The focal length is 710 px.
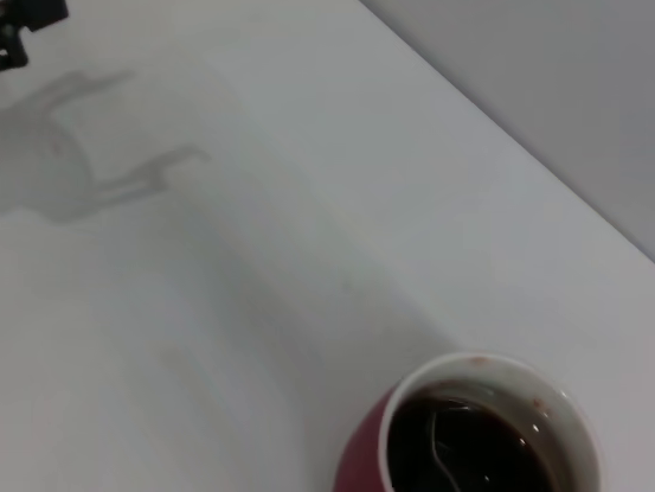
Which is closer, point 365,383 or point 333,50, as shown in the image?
point 365,383

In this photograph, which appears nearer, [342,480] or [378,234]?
[342,480]

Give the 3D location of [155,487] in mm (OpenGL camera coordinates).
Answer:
(-73, -103, -308)

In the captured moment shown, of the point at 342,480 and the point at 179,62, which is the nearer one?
the point at 342,480

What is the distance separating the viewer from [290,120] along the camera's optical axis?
1.439ft

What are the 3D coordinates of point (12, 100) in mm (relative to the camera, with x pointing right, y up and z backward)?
(-182, 84, -418)

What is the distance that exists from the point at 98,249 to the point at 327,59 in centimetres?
20.0

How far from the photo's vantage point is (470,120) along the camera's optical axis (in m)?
0.46

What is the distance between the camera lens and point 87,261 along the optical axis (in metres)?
0.36

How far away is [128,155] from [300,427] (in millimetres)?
184

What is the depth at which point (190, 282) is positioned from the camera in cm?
36.6

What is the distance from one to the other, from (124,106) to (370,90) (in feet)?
0.50

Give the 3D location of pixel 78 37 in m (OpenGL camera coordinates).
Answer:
(-0.156, 0.131, -0.453)

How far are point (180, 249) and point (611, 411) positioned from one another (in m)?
0.23

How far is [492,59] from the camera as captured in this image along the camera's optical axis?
0.43 m

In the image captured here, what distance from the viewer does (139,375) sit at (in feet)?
1.10

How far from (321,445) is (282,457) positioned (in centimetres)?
1.9

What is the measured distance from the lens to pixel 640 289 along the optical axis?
40.2 cm

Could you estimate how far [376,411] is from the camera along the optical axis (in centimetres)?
27.4

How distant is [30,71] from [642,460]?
0.40m

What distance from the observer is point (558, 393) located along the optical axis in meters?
0.26
